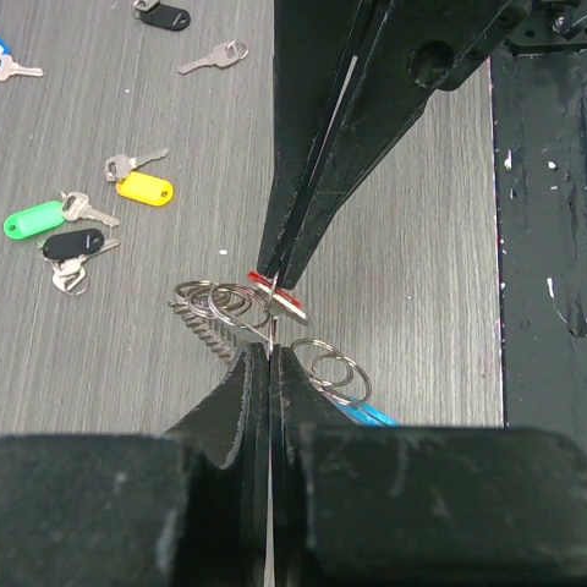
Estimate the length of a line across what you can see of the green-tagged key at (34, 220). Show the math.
Actual size ≈ 4.5 cm
Endpoints: (4, 230), (60, 212)
Size in the image = √((60 − 4)² + (230 − 212)²) = 59 px
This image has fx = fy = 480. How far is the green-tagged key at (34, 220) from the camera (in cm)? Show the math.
Depth = focal length × actual size / size in the image = 480 × 4.5 / 59 = 36.6 cm
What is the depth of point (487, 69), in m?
0.355
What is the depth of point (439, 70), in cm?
10.0
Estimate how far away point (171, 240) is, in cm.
35.7
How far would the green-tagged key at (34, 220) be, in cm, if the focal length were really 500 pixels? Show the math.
Depth = focal length × actual size / size in the image = 500 × 4.5 / 59 = 38.1 cm
